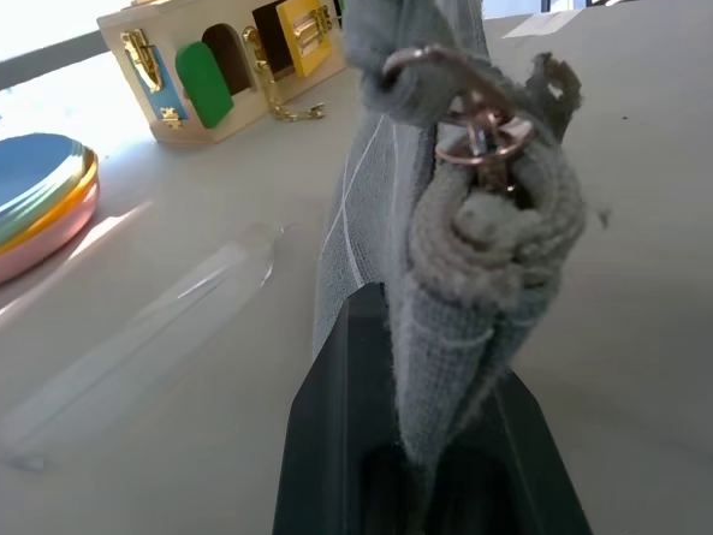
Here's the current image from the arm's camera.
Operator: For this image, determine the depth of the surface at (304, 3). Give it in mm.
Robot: Somewhere near 501 mm.
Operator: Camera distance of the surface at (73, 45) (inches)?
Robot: 25.4 in or so.
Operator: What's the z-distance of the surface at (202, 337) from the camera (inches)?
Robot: Roughly 8.9 in from the viewpoint.
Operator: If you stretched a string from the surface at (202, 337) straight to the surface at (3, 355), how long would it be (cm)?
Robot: About 12.4 cm.
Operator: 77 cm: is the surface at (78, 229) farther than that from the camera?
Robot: Nope.
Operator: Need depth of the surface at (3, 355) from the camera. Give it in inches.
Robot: Roughly 10.0 in.
